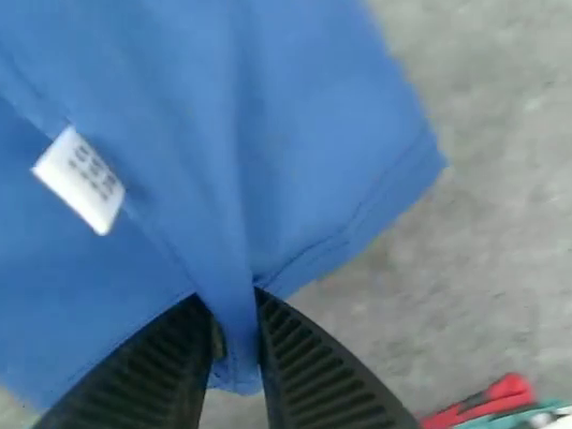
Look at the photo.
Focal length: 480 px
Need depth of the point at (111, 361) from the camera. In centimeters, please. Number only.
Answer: 9.6
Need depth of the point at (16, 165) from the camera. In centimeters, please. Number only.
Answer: 14.2
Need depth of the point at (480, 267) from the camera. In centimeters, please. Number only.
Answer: 20.8
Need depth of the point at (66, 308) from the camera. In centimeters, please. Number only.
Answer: 15.8
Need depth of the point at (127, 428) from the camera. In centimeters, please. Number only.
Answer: 8.1
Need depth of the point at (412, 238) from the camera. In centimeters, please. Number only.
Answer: 19.5
